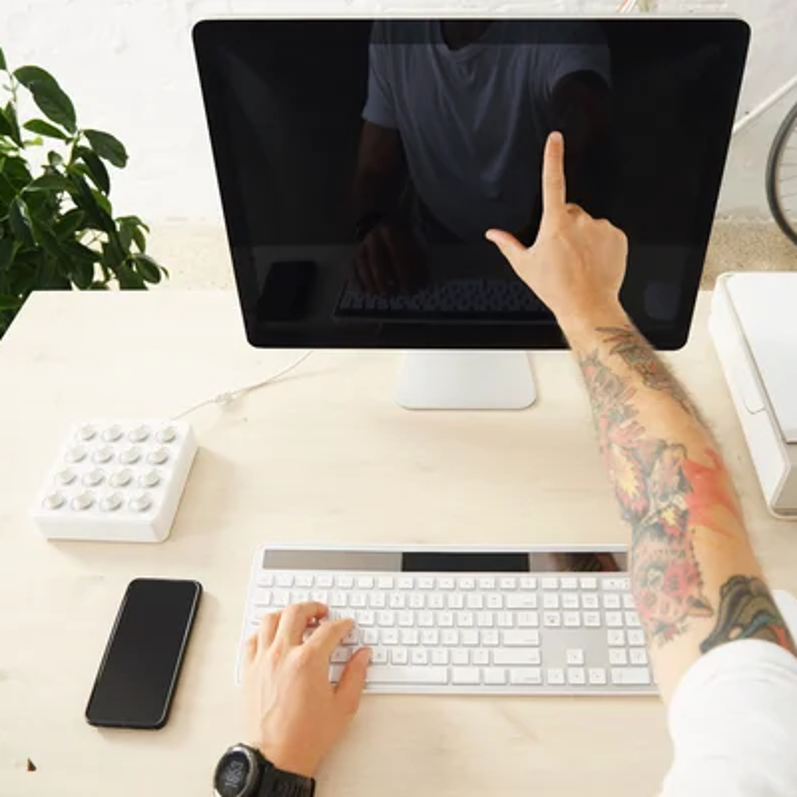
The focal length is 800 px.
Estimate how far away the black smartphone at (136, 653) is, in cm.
79.1
